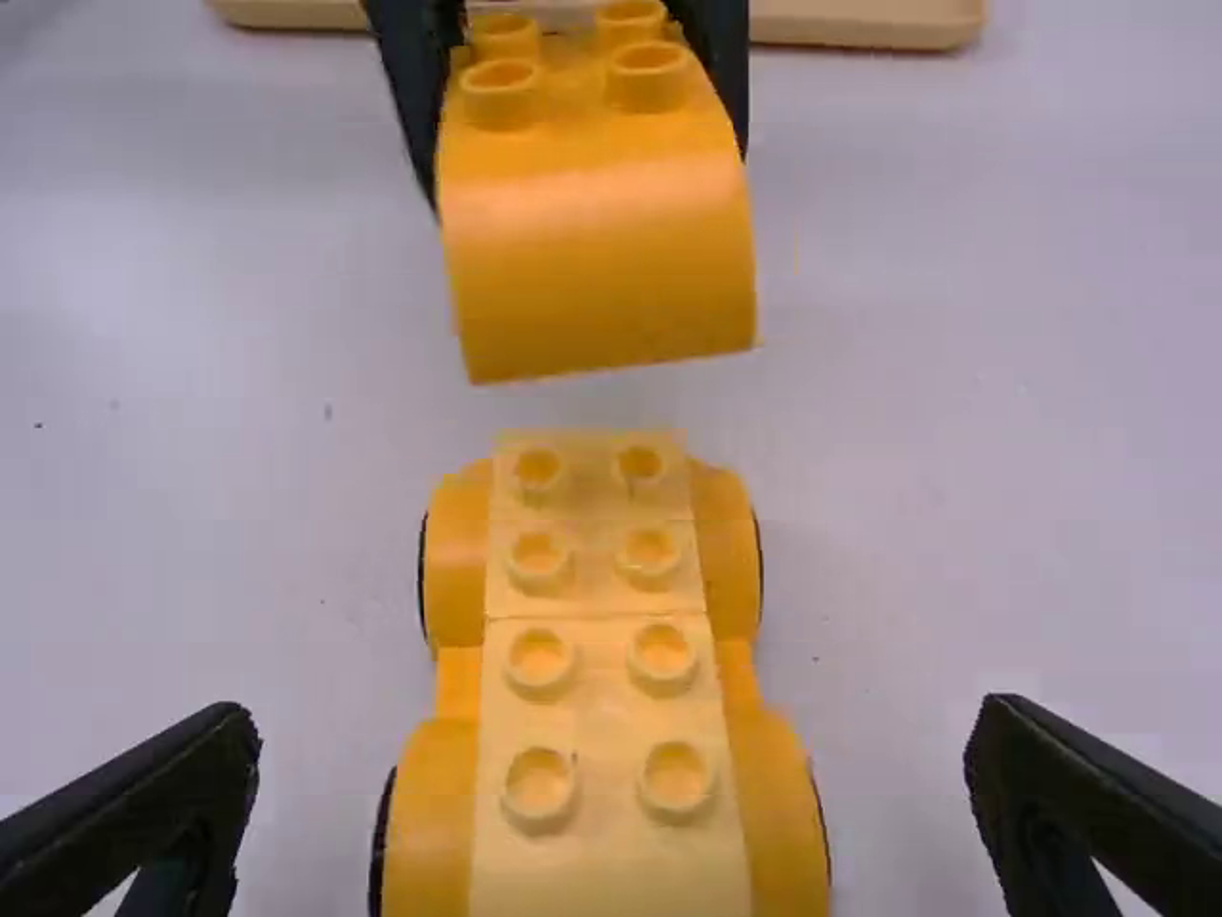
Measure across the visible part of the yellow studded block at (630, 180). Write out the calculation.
Actual span ≈ 3.1 cm
Opposite edges: (438, 204), (741, 167)
Apparent span = √((741 - 438)² + (204 - 167)²) = 305 px
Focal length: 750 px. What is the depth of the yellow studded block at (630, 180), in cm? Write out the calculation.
Distance from the camera = focal length × actual span / apparent span = 750 × 3.1 / 305 = 7.6 cm
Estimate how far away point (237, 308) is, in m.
0.212
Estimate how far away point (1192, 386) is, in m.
0.201
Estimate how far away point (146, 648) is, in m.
0.142
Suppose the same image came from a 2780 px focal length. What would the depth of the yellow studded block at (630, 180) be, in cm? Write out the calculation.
Distance from the camera = focal length × actual span / apparent span = 2780 × 3.1 / 305 = 28.3 cm
